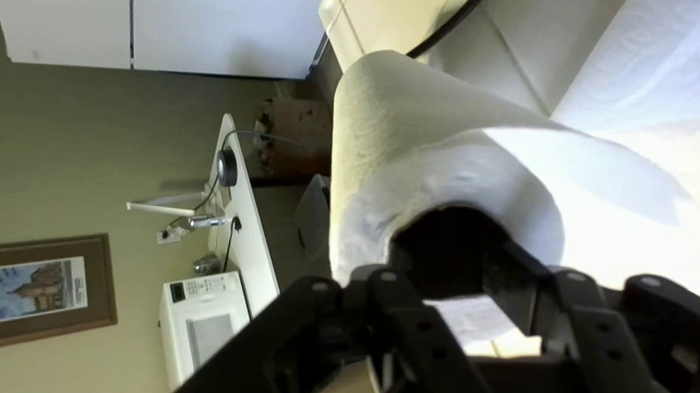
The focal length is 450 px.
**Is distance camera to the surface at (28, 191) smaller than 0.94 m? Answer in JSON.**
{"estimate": false}

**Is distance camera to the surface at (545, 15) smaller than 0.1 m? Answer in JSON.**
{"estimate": false}

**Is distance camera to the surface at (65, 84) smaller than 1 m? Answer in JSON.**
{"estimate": false}

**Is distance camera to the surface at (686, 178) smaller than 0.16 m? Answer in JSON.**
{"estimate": false}

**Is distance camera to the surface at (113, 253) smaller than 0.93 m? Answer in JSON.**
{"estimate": false}

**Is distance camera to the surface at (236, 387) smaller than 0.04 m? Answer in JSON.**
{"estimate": false}

